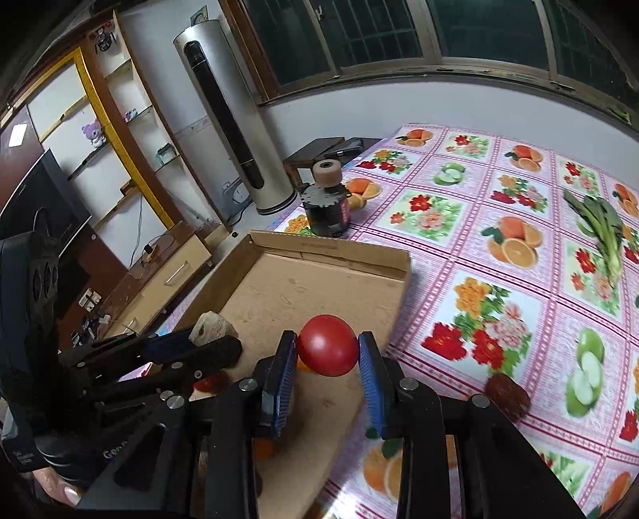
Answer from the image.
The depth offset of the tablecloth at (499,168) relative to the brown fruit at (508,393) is 19.7 cm.
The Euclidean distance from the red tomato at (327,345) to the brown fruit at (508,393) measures 13.6 cm.
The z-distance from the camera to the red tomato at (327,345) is 11.1 cm.
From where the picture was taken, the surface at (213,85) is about 115.9 cm away.
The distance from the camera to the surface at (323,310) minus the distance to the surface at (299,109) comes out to -123.5 cm.
